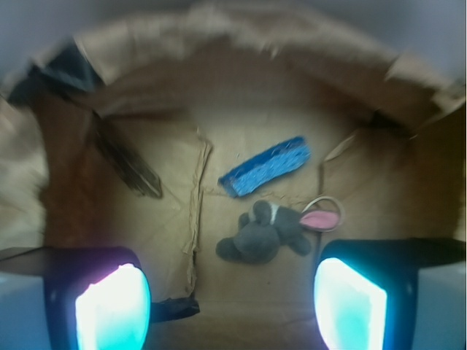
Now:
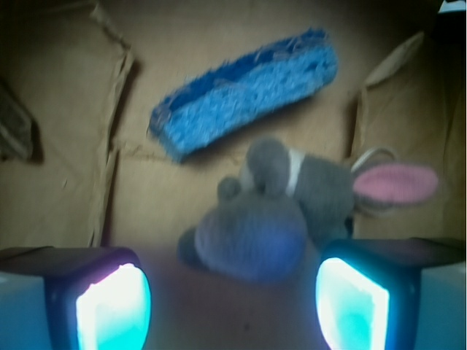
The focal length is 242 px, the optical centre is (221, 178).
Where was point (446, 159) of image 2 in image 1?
[377, 193]
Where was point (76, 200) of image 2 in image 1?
[182, 217]
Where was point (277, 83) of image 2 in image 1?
[282, 164]
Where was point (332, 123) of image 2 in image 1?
[311, 176]
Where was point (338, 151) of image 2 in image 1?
[316, 189]
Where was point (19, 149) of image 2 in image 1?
[155, 191]
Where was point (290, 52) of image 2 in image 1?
[287, 149]
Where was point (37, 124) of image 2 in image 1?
[159, 178]
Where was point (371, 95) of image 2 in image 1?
[330, 163]
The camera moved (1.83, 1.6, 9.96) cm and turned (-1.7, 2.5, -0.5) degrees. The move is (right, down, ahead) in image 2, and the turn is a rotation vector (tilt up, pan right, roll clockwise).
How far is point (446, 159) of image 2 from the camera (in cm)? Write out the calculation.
Match in image 1: (377, 193)
Lens distortion: too large to triangulate
Depth by eye ≈ 10.1 cm
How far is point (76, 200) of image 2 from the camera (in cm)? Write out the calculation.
Match in image 1: (182, 217)
Lens distortion: small
With the camera's turn undone = (182, 217) rotated by (1.7, -2.5, 0.5) degrees = (171, 210)
Shift in x = 171 - 76 = 95 px
Pixels from centre = 171 - 221 = -50 px
Depth = (focal length · move right - pixels from centre · move ahead) / shift = (242 · 1.83 - (-50) · 9.96) / 95 = (442.86 - (-498)) / 95 = 940.86 / 95 = 9.9 cm
